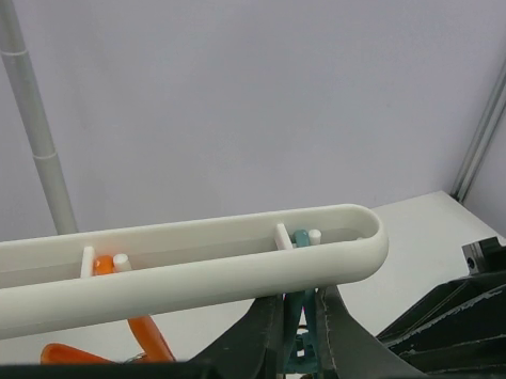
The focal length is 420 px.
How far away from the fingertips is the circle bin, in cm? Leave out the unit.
Not in frame
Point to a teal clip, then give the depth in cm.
(x=301, y=344), 13.1 cm
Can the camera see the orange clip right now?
Yes
